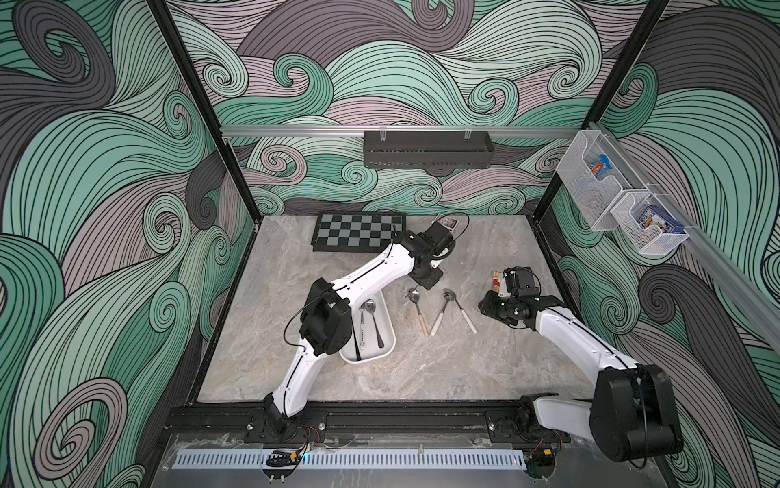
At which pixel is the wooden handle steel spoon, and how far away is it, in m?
(414, 295), 0.973 m
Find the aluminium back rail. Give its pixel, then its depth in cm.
(401, 129), 95.3 cm
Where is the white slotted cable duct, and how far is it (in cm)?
(371, 458), 71.2 cm
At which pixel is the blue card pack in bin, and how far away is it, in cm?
(650, 214), 68.6 cm
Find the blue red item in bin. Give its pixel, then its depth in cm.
(599, 168), 84.8 cm
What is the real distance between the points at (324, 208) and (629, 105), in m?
1.04
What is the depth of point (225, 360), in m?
0.86
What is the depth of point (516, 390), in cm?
80.7
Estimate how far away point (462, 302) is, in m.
0.98
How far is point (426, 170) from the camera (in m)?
1.13
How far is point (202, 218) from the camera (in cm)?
91.6
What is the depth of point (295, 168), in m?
1.11
